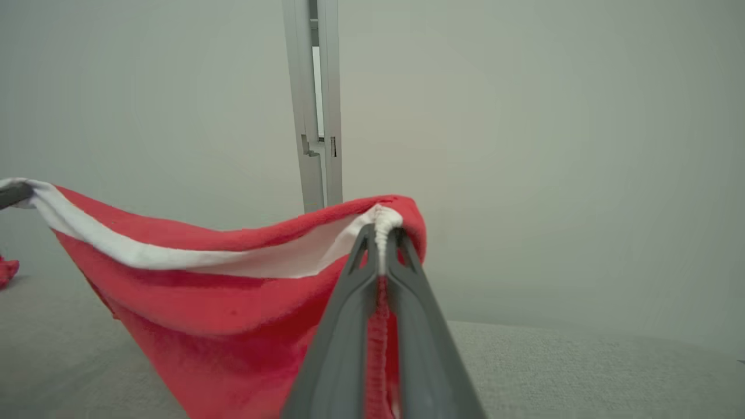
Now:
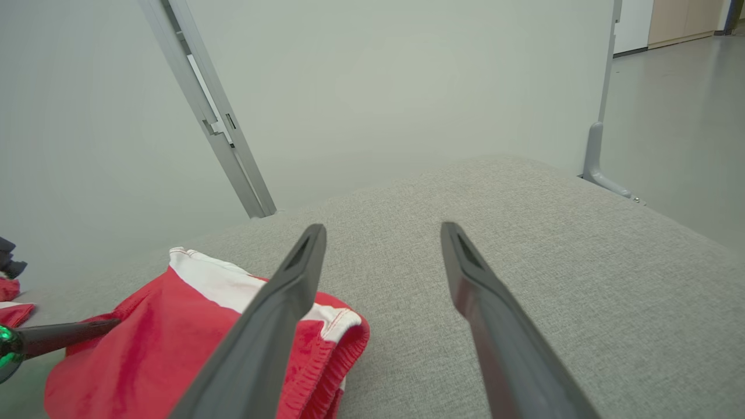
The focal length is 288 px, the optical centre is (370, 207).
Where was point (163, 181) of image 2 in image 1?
[232, 184]
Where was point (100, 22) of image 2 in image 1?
out of view
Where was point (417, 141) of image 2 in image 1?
[556, 250]
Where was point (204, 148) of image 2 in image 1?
[290, 164]
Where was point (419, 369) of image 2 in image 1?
out of view
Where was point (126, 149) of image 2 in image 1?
[206, 136]
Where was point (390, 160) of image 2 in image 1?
[509, 260]
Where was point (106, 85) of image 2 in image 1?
[210, 58]
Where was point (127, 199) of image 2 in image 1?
[189, 187]
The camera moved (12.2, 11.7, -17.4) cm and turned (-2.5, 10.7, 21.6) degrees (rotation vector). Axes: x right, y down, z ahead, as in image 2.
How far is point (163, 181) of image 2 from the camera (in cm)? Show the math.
In image 1: (232, 184)
Lens distortion: small
Without the rotation = (232, 184) rotated by (2.5, -10.7, -21.6) degrees = (159, 238)
Shift in y = 238 - 181 = 57 px
Pixels from centre = 238 - 207 = 31 px
Depth = (focal length · move down - pixels from centre · move ahead) / shift = (288 · 11.7 - 31 · (-17.4)) / 57 = (3369.6 - (-539.4)) / 57 = 3909 / 57 = 68.6 cm
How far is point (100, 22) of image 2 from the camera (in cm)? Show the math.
In image 1: out of view, so can't triangulate
Depth by eye ≈ 52.8 cm
